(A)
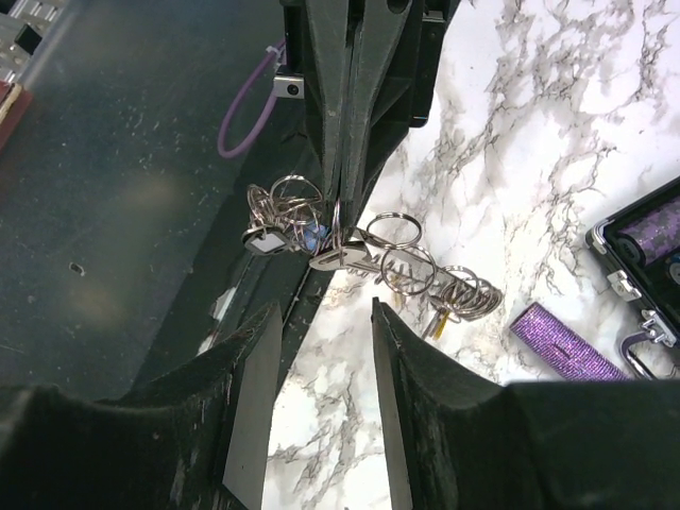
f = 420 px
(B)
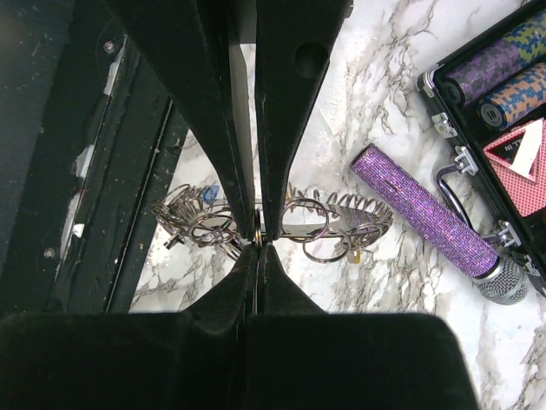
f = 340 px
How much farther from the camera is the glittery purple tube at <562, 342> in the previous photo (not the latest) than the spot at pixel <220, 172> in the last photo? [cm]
25.2
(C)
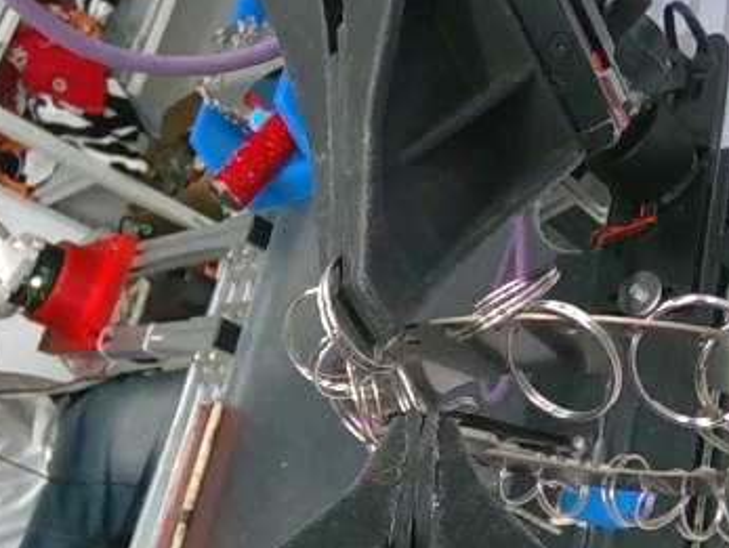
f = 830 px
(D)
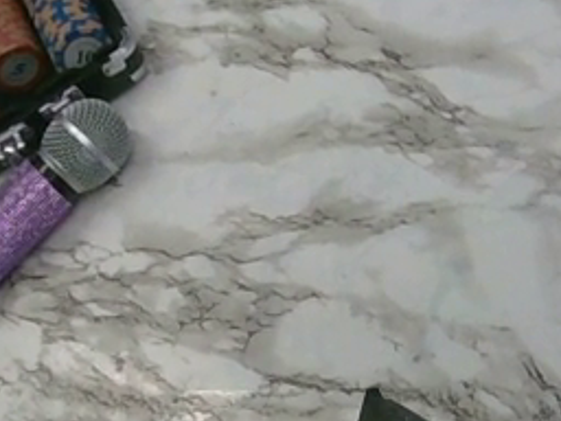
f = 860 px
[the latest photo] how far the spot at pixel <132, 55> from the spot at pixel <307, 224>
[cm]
15.8
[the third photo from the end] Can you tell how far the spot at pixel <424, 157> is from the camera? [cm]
38.8
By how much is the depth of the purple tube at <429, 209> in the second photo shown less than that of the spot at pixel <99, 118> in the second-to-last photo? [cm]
165.3
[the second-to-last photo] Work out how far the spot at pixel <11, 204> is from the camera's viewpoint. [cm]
215.8
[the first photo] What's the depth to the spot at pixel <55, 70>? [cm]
57.8
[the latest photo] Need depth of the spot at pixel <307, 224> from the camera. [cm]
49.2
